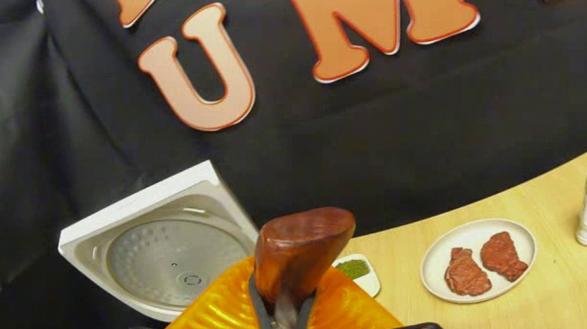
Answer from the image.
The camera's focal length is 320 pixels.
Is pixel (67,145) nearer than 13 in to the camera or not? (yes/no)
No
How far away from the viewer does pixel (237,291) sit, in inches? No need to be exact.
4 in.
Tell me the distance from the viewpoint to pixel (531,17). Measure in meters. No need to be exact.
The camera is 0.39 m from pixel (531,17).
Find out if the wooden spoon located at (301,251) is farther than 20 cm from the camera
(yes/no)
No
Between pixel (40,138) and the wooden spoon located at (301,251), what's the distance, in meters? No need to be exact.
The distance is about 0.82 m.
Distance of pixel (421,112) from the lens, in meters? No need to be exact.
Around 0.56 m.
